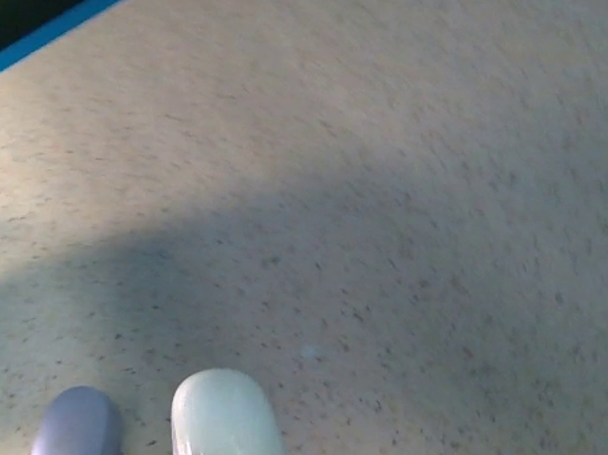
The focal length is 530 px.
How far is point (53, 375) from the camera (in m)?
0.318
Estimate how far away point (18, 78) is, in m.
0.524
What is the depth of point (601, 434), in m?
0.218
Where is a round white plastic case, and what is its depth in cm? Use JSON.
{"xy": [228, 436], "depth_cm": 9.5}
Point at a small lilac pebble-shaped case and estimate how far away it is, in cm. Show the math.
Position in the image: (74, 443)
Edge pixels: (35, 439), (120, 454)
Size in the image = sqrt((120 - 35)^2 + (454 - 439)^2) = 86 px
Real size ≈ 4.4 cm
Depth = focal length * real size / size in the image = 530 * 4.4 / 86 = 27.1 cm
